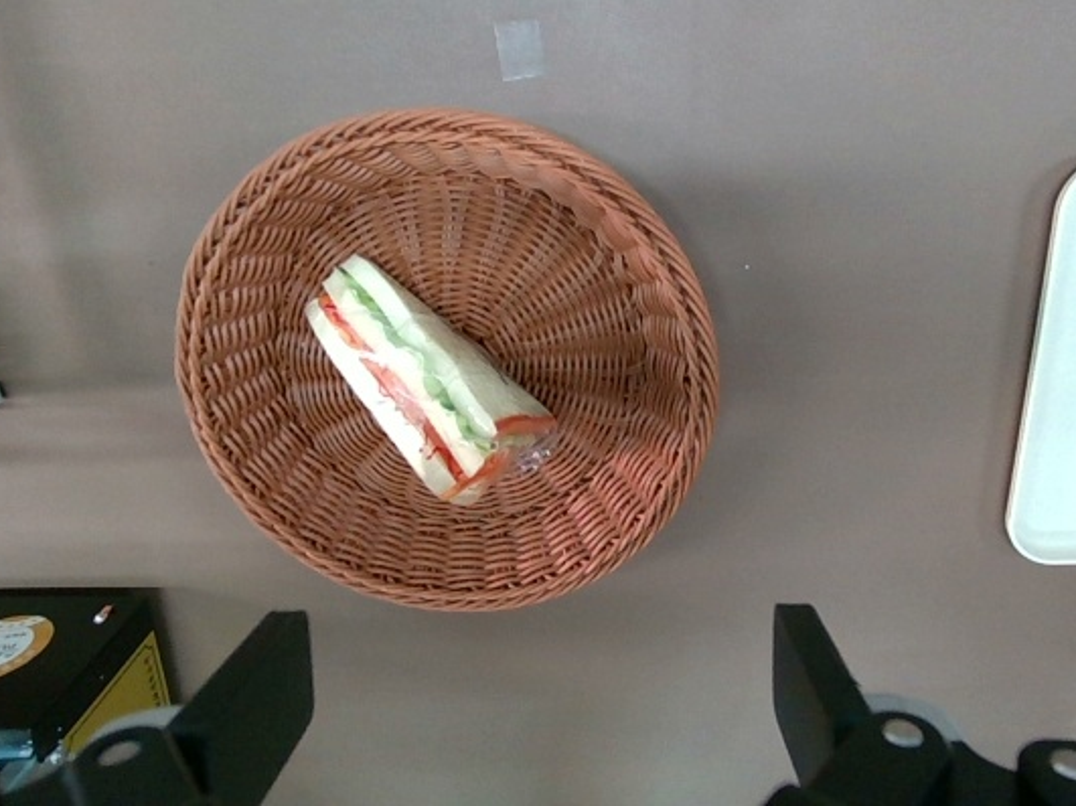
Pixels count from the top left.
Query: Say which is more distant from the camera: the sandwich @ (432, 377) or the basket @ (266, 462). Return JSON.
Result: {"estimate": "basket"}
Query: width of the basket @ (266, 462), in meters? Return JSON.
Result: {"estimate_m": 0.293}
